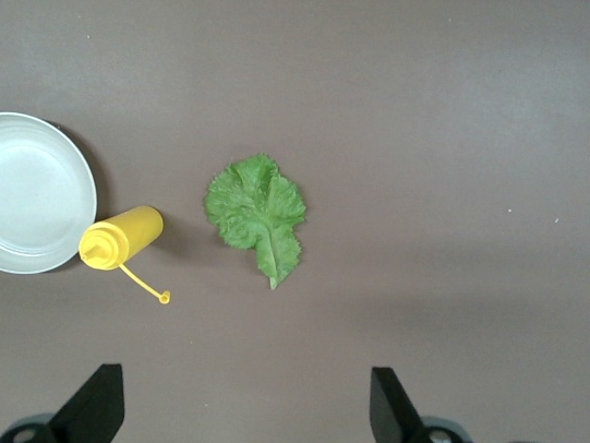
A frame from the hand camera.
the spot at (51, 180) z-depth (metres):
0.520
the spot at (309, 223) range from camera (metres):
0.548
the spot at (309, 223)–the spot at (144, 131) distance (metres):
0.237
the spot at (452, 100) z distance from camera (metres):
0.528
